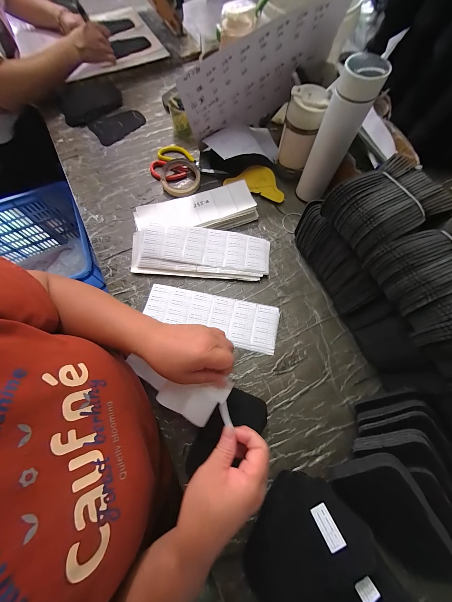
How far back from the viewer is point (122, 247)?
46.8 cm

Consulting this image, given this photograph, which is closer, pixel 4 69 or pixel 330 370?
pixel 330 370

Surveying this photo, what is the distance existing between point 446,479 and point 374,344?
6.87 inches

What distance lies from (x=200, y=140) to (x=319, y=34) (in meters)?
0.29

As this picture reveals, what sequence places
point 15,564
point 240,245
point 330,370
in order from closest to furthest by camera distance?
point 15,564, point 330,370, point 240,245

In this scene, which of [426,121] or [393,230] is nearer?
[393,230]

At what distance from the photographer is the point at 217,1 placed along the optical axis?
0.55 metres

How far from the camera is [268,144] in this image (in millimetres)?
576

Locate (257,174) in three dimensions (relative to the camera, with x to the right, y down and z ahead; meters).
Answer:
(0.076, -0.310, 0.537)

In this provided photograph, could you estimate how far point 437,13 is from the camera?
438mm

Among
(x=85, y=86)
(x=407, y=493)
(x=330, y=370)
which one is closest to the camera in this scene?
(x=407, y=493)

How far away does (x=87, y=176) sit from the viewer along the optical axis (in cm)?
52.9

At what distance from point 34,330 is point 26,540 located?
6.69 inches

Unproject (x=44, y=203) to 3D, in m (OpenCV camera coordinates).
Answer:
(-0.660, -0.352, 0.771)

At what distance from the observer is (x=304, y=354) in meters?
0.40

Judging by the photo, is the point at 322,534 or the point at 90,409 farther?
the point at 322,534

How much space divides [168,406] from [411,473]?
0.33 m

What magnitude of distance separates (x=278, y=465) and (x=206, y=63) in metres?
0.67

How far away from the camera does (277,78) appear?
0.46 metres

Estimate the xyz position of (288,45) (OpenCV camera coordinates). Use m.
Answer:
(0.114, -0.469, 0.404)

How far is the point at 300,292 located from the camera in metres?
0.44

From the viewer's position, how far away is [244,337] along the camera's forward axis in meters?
0.41

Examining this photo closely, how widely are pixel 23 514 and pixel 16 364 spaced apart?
0.11 metres
